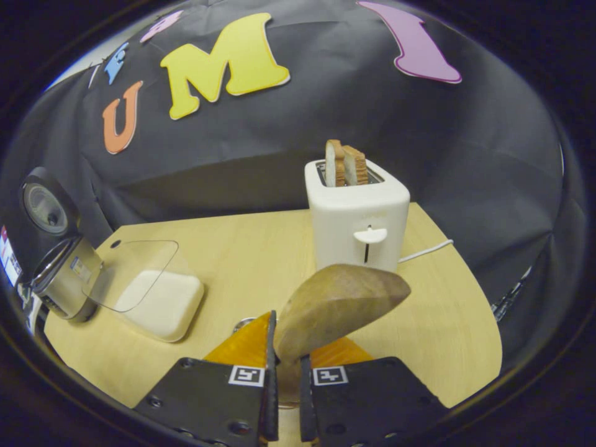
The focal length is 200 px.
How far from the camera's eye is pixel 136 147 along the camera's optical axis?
0.511 m

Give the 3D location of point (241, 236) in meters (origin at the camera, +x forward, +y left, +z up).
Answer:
(0.483, 0.135, -0.035)

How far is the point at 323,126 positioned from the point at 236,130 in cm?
21.0

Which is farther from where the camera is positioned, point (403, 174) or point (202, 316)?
point (403, 174)

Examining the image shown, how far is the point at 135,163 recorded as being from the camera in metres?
0.551

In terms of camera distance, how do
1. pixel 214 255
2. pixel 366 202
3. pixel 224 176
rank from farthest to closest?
pixel 224 176 → pixel 214 255 → pixel 366 202

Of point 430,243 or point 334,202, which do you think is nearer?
point 334,202

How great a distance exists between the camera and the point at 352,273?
2.92 inches

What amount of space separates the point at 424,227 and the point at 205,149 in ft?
1.998

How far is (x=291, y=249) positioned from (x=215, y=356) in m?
0.344

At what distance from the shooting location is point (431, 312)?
0.760 feet

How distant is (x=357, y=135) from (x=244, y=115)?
26.7cm

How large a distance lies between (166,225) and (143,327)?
1.775 ft

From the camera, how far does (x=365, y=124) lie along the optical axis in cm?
39.5

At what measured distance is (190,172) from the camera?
0.536 meters

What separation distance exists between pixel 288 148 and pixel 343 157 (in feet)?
0.629

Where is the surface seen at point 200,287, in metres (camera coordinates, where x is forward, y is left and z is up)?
(0.296, 0.160, -0.117)

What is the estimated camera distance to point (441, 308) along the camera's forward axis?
233 mm

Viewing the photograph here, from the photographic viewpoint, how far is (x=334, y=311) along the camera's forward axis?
0.218 ft

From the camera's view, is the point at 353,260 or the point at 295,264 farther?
the point at 295,264

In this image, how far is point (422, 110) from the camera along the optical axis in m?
0.344

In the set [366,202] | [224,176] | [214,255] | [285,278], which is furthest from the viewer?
[224,176]

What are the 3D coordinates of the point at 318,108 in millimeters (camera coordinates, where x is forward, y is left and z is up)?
(386, -50, 288)
